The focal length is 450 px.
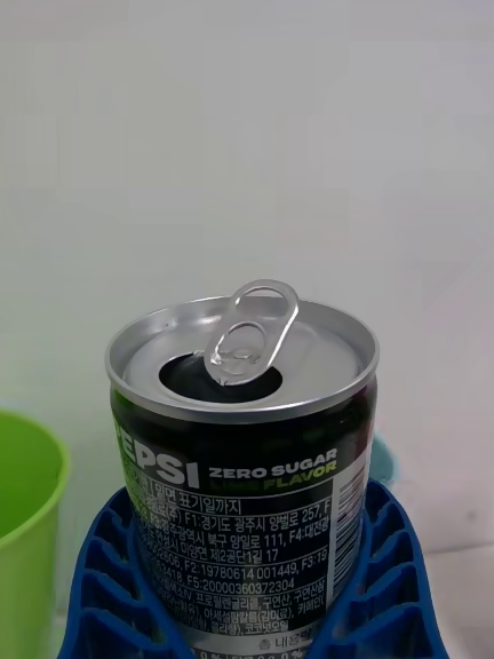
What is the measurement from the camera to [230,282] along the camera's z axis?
37.2cm

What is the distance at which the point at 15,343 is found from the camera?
0.34m

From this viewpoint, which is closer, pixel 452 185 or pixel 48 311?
pixel 48 311

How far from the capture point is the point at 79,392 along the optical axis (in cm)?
36.1

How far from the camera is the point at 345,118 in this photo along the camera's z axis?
36.1 centimetres

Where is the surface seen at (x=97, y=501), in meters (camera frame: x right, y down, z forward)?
(-0.132, 0.152, 0.395)

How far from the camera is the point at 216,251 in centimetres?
36.1

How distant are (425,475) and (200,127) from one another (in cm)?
43.2

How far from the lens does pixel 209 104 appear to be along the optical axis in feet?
1.08

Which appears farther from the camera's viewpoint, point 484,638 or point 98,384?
point 484,638

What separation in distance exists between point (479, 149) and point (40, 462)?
1.449 feet

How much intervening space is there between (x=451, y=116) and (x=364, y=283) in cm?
16.1

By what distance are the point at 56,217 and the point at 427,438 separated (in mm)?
424

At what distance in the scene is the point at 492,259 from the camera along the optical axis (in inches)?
17.46

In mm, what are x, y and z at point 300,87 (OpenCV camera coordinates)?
(41, -185, 344)

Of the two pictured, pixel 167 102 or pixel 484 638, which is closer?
pixel 167 102

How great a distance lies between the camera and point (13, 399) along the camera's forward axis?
1.143ft

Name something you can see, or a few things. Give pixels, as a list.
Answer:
- aluminum can (244, 473)
